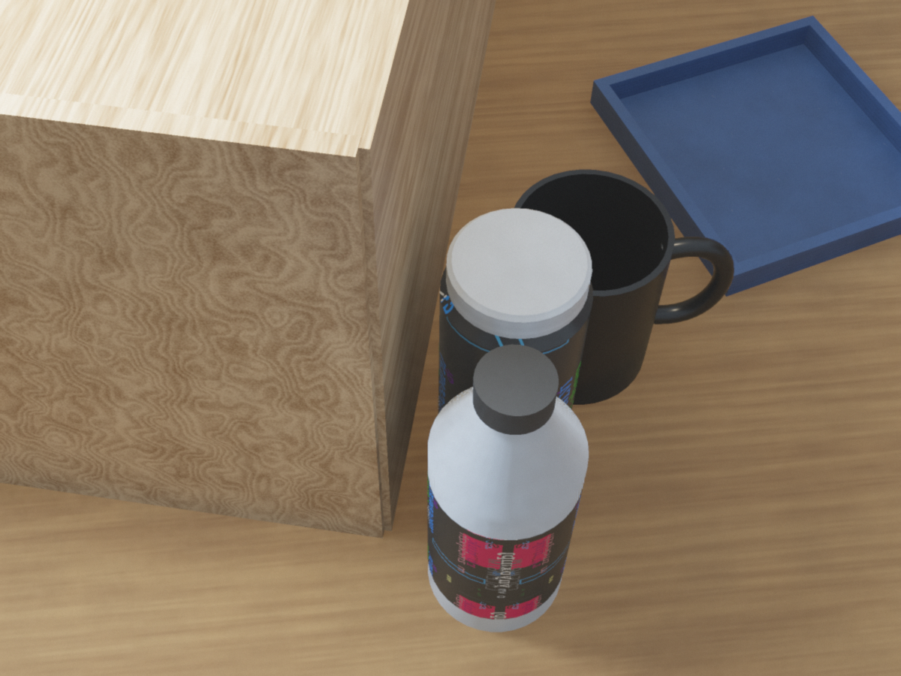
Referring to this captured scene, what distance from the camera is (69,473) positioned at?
1.790 ft

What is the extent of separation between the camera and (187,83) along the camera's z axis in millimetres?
359

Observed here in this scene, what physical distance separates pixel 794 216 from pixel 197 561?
0.378 meters

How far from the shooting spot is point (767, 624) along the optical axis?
0.531 metres

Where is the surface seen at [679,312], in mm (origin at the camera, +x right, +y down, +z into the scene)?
(116, -13, 597)

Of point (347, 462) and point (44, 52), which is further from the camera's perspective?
point (347, 462)

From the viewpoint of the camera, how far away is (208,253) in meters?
0.390

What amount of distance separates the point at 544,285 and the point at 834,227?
274 millimetres

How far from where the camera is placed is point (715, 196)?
67.5cm

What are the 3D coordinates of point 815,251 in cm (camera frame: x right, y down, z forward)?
(19.9, -4.7, 63.8)

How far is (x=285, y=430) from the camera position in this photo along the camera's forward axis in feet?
1.579

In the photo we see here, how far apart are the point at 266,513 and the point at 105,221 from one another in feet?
0.672

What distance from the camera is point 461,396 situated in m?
0.451

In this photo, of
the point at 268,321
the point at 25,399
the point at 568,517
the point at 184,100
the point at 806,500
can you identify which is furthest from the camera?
the point at 806,500

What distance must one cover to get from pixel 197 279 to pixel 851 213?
415 millimetres

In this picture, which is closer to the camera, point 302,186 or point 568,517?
point 302,186

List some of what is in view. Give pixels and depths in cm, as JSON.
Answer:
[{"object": "bottle", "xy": [503, 492], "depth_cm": 43.0}]

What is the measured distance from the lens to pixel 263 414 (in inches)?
18.62
